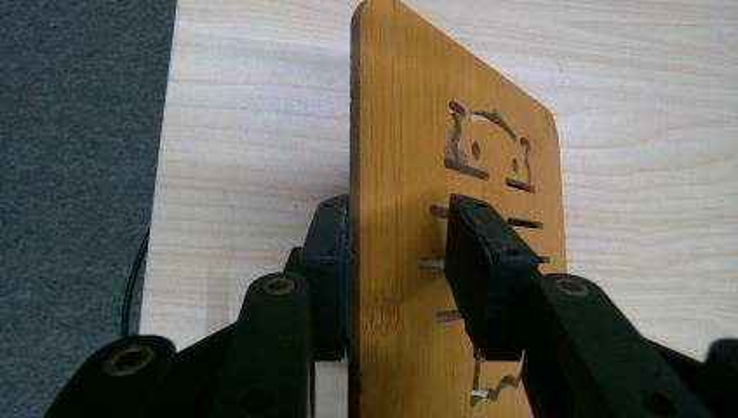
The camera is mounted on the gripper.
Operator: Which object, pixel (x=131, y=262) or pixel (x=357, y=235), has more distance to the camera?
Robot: Pixel (x=131, y=262)
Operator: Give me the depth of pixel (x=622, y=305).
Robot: 7.5 inches
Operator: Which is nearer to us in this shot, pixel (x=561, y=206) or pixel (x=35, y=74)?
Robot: Pixel (x=561, y=206)
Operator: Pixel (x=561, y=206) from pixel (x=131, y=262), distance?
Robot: 31.5 inches
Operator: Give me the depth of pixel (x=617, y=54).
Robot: 8.1 inches
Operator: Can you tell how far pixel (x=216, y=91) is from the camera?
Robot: 6.9 inches
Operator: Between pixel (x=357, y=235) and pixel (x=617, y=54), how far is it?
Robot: 8.1 inches
